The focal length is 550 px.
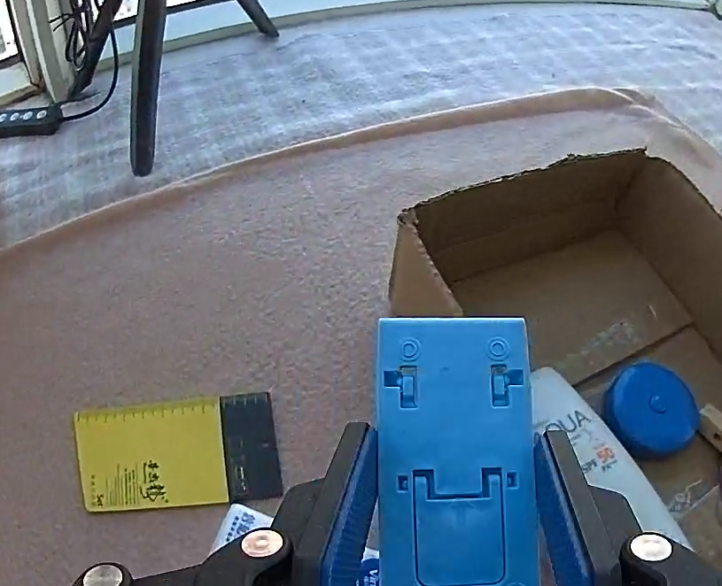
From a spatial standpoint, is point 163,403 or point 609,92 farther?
point 609,92

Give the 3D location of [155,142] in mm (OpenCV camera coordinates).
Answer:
(-139, -98, 336)

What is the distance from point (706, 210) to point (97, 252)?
13.62 inches

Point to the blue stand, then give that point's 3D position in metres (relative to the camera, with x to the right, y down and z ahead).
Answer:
(454, 481), at (0.020, 0.042, 0.115)

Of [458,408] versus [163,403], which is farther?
[163,403]

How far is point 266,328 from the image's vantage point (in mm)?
269

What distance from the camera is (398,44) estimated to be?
1.481ft

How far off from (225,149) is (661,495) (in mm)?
331

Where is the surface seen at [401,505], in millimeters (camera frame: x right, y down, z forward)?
(8, 47, 114)

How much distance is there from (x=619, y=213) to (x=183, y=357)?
0.868 ft

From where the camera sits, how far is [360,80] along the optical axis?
16.15 inches

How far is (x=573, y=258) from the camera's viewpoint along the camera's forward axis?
30.0 cm

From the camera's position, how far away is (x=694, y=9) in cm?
64.8

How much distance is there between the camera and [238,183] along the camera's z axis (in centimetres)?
32.7

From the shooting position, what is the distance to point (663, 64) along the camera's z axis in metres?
0.497

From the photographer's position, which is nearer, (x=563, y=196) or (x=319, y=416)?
(x=319, y=416)

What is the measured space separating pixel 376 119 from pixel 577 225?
6.40 inches

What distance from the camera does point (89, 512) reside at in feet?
0.684
